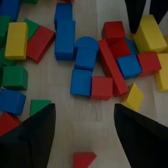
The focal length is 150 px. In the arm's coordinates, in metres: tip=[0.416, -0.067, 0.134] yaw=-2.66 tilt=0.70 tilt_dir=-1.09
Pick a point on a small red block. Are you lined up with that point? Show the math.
Small red block: pixel (84, 159)
Spot straight below the gripper: (78, 126)
Offset right in the picture ~ 0.005 m
Offset up in the picture ~ -0.042 m
Picture right, in the arm's axes = (cos(yaw), sin(yaw)) = (cos(-2.66), sin(-2.66)) = (-0.886, -0.463)
Picture up, in the arm's axes = (-sin(yaw), cos(yaw)) = (0.463, -0.886)
Move = offset right * picture right + offset up * picture up = 0.005 * (-0.886, -0.463) + (-0.042) * (0.463, -0.886) = (-0.024, 0.035) m
Target = tip + move = (0.416, -0.067) + (-0.024, 0.035) = (0.392, -0.032) m
Distance to move = sqrt((-0.024)**2 + 0.035**2) = 0.042 m
Lined up (within 0.02 m)? 0.042 >= 0.02, so no
